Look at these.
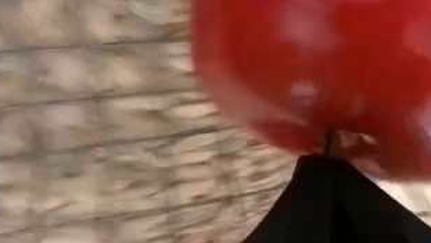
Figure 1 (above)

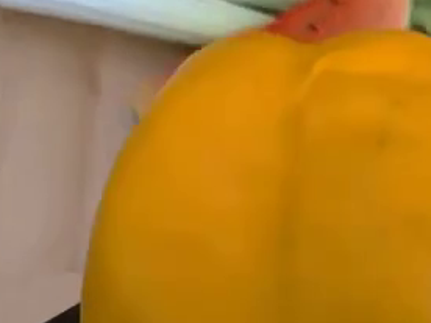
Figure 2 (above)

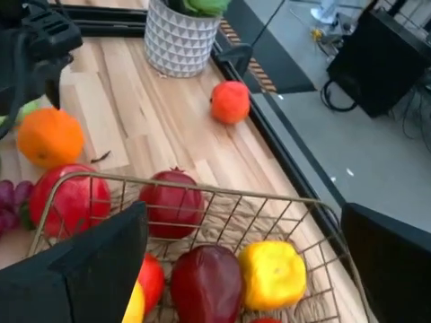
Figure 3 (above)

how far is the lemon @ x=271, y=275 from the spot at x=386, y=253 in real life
Close to 24.4 cm.
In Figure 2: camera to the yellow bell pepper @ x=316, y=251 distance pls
About 5.8 cm.
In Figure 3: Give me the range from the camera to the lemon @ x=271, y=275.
30.7 cm or so.
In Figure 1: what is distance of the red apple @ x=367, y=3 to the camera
About 8.3 cm.
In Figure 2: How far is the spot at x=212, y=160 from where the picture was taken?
It's roughly 6.5 cm from the lens.
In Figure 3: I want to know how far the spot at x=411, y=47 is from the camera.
Depth: 191.6 cm.
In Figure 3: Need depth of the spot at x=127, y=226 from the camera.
I'd estimate 8.5 cm.
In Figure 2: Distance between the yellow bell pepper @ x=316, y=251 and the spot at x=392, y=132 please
Around 1.8 cm.
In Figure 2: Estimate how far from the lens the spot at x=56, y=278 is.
Approximately 26.6 cm.
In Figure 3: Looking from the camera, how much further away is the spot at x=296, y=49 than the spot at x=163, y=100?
Roughly 201.5 cm.
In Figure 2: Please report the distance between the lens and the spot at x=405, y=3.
The camera is 24.0 cm from the spot at x=405, y=3.
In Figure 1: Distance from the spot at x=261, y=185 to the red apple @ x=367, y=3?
About 19.3 cm, straight-line.
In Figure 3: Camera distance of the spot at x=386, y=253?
8.2 cm or so.
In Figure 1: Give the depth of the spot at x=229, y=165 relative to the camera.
About 25.5 cm.
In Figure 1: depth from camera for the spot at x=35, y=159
Maybe 23.4 cm.
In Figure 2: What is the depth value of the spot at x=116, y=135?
Close to 28.2 cm.
